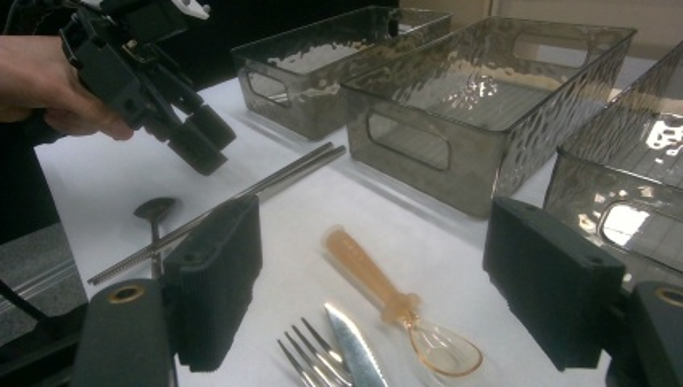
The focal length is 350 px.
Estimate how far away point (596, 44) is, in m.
0.367
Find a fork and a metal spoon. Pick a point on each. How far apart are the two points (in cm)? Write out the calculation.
Fork: at (321, 370), depth ≈ 18.9 cm
Metal spoon: at (152, 210), depth ≈ 31.5 cm
Offset across the image ≈ 17.9 cm
Depth offset = 31.5 - 18.9 = 12.6 cm
Straight-line distance = sqrt(offset across the image^2 + depth offset^2) = sqrt(17.9^2 + 12.6^2) = 21.9 cm
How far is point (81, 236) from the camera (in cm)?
30.2
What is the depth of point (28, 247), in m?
1.275
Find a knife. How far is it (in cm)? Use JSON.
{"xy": [360, 358], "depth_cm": 18.9}
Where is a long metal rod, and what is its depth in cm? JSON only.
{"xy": [326, 153], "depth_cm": 36.1}
